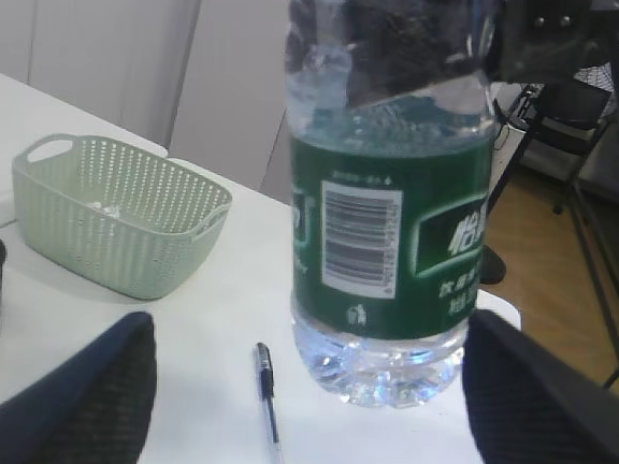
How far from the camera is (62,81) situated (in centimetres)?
136.9

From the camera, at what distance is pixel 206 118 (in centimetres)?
190.7

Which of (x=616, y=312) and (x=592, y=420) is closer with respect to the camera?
(x=592, y=420)

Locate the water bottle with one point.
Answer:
(392, 248)

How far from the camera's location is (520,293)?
2420 millimetres

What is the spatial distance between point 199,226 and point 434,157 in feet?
1.232

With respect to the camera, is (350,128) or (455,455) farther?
(455,455)

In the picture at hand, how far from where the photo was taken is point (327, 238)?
19.9 cm

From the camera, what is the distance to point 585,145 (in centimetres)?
338.9

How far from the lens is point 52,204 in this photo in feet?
1.663

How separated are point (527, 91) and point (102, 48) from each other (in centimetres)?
285.1

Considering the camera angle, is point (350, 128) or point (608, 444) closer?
point (608, 444)

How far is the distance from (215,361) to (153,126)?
1528mm

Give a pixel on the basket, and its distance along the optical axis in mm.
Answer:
(117, 227), 491 mm

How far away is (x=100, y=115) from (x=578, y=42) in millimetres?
1556

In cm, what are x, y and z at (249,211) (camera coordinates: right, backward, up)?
(-8.8, -78.0, 3.1)

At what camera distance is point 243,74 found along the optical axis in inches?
71.03

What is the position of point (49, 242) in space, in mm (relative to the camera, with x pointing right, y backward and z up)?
(-263, -536, -10)

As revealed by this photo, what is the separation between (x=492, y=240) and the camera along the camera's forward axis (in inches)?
112.19
